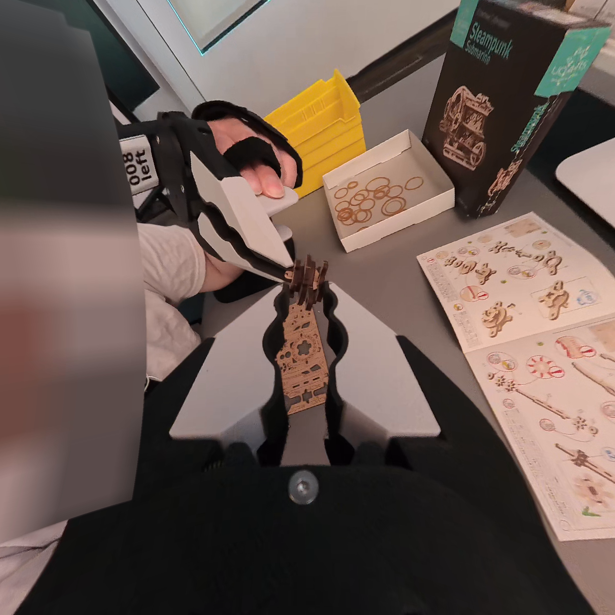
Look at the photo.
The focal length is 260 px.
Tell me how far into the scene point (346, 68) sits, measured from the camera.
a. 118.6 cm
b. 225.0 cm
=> b
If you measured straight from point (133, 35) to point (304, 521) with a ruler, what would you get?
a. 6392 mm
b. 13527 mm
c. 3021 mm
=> c
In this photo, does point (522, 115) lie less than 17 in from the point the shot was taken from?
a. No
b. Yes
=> b
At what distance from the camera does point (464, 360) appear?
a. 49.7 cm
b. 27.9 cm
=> b
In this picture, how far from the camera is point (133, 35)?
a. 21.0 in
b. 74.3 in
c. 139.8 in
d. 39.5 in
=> b
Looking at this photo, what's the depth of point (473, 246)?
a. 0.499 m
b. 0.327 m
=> b
